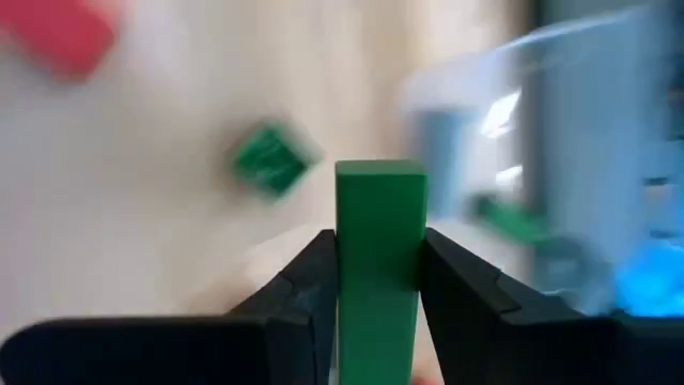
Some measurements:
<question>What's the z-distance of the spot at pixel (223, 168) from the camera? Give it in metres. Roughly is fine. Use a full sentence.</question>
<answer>From the viewpoint of this photo, the spot at pixel (223, 168) is 0.19 metres away.</answer>
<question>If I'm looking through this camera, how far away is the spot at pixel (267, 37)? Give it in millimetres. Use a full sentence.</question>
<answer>The estimated depth of the spot at pixel (267, 37) from the camera is 182 millimetres.</answer>
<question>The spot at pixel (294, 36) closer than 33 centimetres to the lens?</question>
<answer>yes</answer>
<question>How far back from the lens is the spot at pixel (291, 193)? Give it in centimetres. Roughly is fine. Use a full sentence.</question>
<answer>The distance between the lens and the spot at pixel (291, 193) is 21 centimetres.</answer>
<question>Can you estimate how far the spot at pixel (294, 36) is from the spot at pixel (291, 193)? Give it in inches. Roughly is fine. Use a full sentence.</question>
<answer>Going straight from the spot at pixel (291, 193) to the spot at pixel (294, 36) covers 3 inches.</answer>
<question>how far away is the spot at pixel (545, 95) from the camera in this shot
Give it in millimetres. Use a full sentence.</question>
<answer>The estimated depth of the spot at pixel (545, 95) from the camera is 270 millimetres.</answer>
